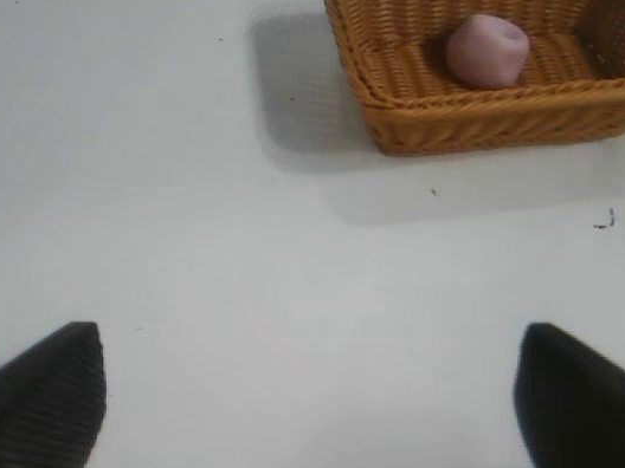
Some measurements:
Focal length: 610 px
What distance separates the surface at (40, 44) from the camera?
Approximately 50.1 cm.
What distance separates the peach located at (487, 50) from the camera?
Approximately 44.8 cm.
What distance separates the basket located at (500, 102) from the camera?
Approximately 36.4 cm.
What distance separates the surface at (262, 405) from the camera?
Approximately 33.4 cm.
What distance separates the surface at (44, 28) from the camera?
Approximately 51.1 cm.
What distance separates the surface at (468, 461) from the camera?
Approximately 31.8 cm.
